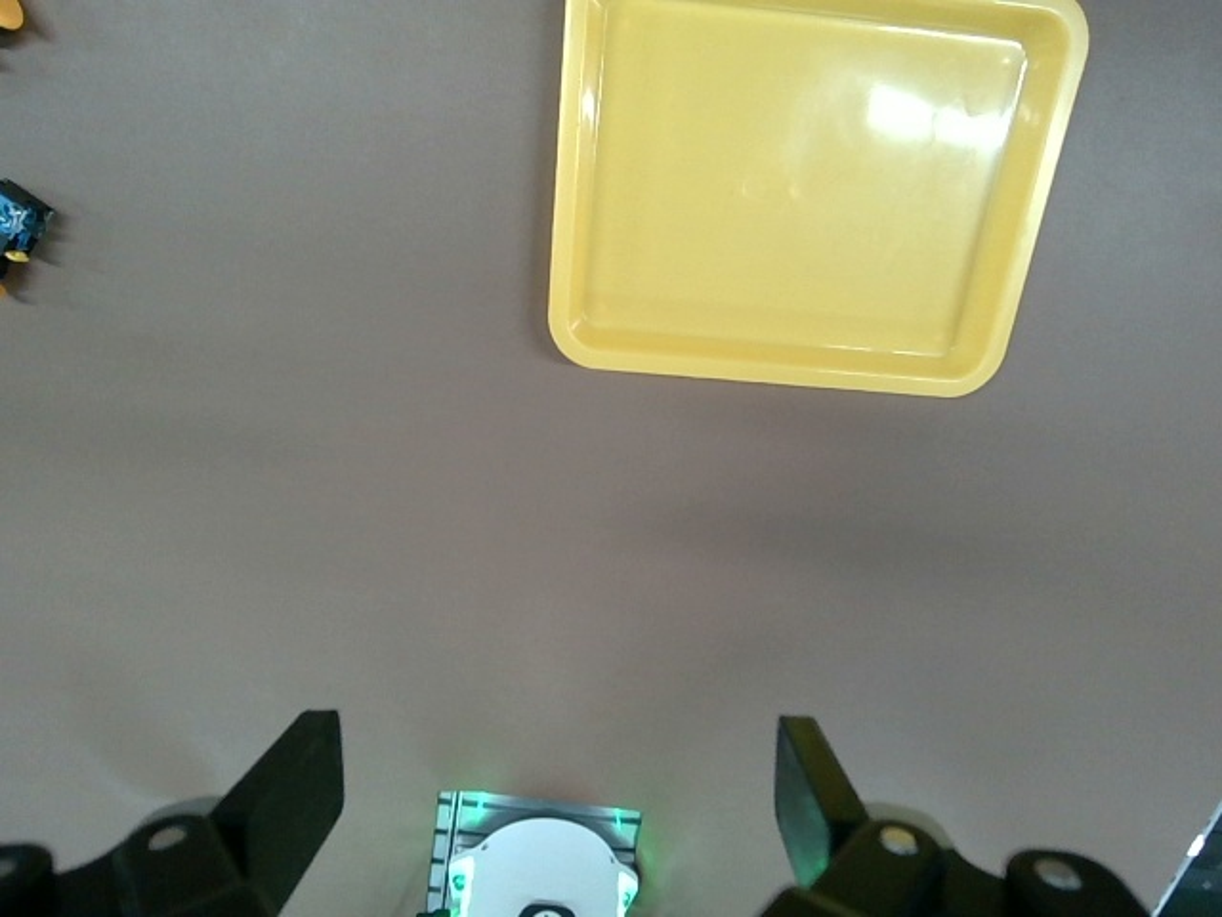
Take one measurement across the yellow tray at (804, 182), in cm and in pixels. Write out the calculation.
Actual size ≈ 33.1 cm
Opposite edges: (558, 173), (1044, 200)
Size in pixels = sqrt((1044 - 558)^2 + (200 - 173)^2) = 487 px
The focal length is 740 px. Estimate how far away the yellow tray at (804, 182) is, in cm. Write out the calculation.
Depth = focal length * actual size / size in pixels = 740 * 33.1 / 487 = 50.3 cm
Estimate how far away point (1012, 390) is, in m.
0.574
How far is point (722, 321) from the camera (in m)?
0.550
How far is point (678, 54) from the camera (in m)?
0.486
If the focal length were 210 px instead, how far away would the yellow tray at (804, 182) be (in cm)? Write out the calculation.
Depth = focal length * actual size / size in pixels = 210 * 33.1 / 487 = 14.3 cm
